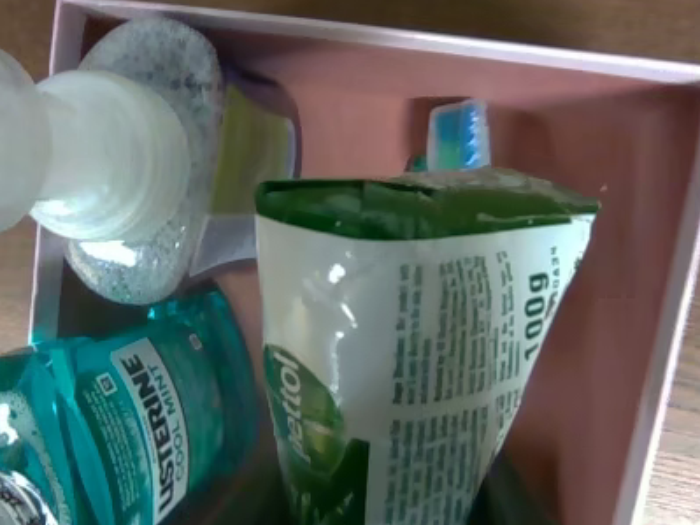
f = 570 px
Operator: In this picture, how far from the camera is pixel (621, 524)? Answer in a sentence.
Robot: Seen from the camera, pixel (621, 524) lies at a depth of 6.4 in.
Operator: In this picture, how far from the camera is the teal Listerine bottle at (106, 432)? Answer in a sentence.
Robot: Seen from the camera, the teal Listerine bottle at (106, 432) lies at a depth of 6.1 in.
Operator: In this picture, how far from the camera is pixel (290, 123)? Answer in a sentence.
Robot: Seen from the camera, pixel (290, 123) lies at a depth of 9.2 in.
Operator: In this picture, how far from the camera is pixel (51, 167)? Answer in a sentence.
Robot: Seen from the camera, pixel (51, 167) lies at a depth of 4.7 in.
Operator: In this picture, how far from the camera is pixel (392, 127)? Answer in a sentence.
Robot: Seen from the camera, pixel (392, 127) lies at a depth of 9.8 in.
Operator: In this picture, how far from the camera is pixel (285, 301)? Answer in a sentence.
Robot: Seen from the camera, pixel (285, 301) lies at a depth of 2.5 in.
